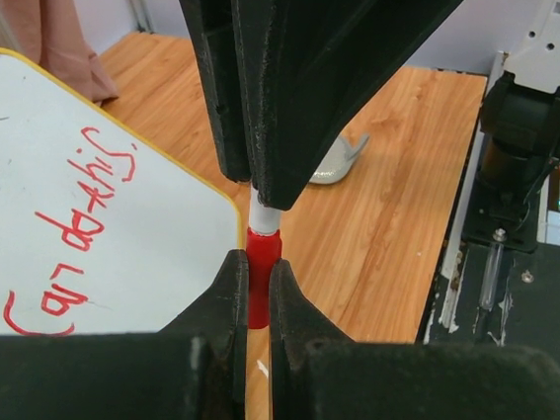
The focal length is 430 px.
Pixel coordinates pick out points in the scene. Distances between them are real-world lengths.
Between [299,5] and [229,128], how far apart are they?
1.60 inches

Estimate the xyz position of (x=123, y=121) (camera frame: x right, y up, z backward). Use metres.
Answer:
(-0.251, 0.142, -0.673)

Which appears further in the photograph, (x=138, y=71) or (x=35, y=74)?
(x=138, y=71)

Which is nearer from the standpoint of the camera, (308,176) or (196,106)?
(308,176)

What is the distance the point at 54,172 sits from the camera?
1.020ft

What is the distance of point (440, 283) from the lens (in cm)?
43.0

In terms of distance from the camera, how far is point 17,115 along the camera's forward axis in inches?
12.26

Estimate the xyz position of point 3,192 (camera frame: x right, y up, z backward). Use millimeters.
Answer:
(-182, 12, -270)

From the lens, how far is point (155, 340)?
0.108 ft

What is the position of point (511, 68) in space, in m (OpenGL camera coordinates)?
(0.208, 0.127, -0.391)

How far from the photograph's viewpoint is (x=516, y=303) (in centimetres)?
40.4

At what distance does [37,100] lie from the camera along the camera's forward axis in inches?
13.14

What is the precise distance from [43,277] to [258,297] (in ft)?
0.712

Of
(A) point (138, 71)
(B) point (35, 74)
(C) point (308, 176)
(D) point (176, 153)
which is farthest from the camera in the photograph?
(A) point (138, 71)

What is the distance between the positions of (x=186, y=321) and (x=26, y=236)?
23.2 centimetres

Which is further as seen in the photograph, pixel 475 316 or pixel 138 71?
pixel 138 71

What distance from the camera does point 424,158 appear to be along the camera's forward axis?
0.553m

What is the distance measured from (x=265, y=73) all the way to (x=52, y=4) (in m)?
0.596

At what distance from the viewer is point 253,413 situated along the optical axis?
80mm

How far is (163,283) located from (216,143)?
242 millimetres

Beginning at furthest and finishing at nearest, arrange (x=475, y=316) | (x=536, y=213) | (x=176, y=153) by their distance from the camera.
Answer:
1. (x=176, y=153)
2. (x=536, y=213)
3. (x=475, y=316)

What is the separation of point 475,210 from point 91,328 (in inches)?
15.99

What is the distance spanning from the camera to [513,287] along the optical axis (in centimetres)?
41.6
